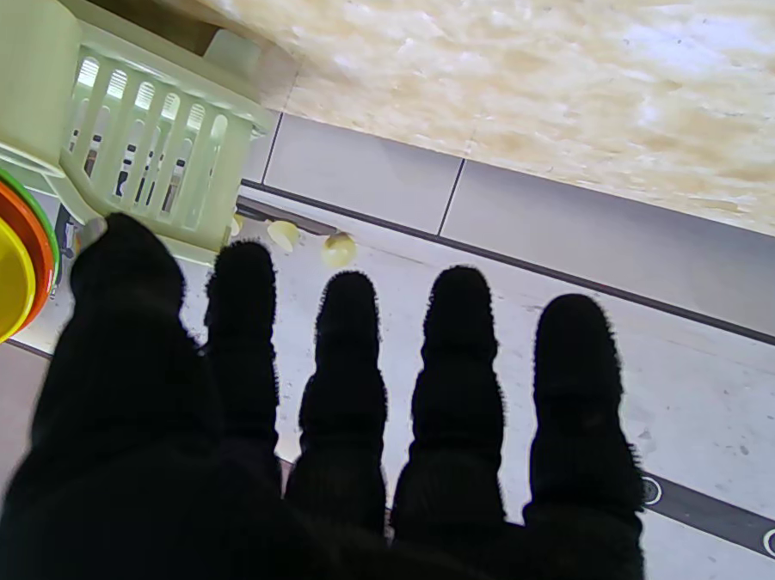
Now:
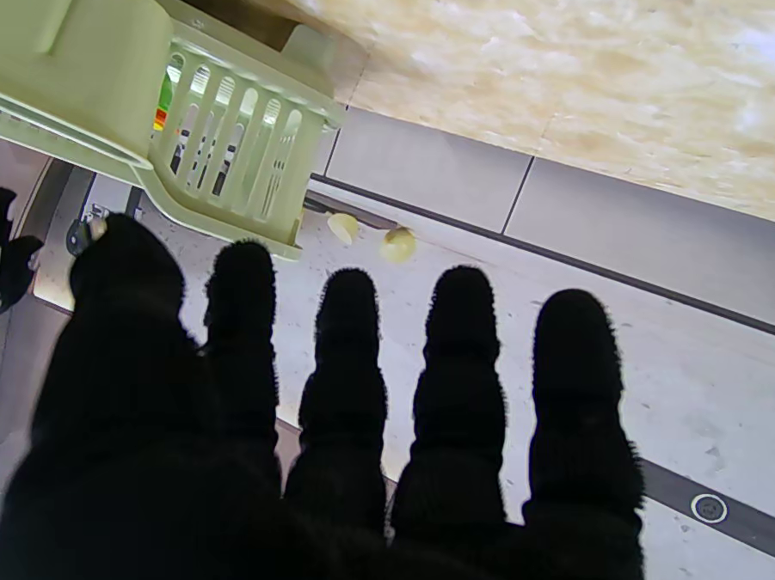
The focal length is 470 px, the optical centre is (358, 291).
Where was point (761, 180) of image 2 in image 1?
[668, 174]
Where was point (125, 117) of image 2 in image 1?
[29, 123]
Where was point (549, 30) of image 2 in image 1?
[457, 31]
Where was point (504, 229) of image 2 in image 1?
[440, 231]
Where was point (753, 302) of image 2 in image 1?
[673, 290]
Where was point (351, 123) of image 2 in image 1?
[285, 130]
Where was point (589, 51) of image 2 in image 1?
[498, 52]
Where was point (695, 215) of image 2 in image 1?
[616, 210]
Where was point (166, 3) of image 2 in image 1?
[72, 5]
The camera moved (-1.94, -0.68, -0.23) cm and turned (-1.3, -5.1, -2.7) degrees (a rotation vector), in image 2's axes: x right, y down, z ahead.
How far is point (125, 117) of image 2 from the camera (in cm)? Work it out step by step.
Same point in image 1: (29, 123)
Lens distortion: small
Without the rotation = (29, 123) rotated by (1.3, 5.1, 2.7) degrees = (93, 107)
Shift in x = 93 - 125 = -32 px
Pixels from centre = 93 - 358 = -265 px
Depth = (focal length · move right - pixels from centre · move ahead) / shift = (470 · (-1.94) - (-265) · (-0.23)) / (-32) = (-911.8 - 60.95) / (-32) = -972.75 / (-32) = 30.4 cm
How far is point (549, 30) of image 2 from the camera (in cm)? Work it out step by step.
Same point in image 1: (457, 31)
Lens distortion: small
Without the rotation = (457, 31) rotated by (1.3, 5.1, 2.7) degrees = (516, 16)
Shift in x = 516 - 549 = -33 px
Pixels from centre = 516 - 358 = 158 px
Depth = (focal length · move right - pixels from centre · move ahead) / shift = (470 · (-1.94) - 158 · (-0.23)) / (-33) = (-911.8 - (-36.34)) / (-33) = -875.46 / (-33) = 26.5 cm
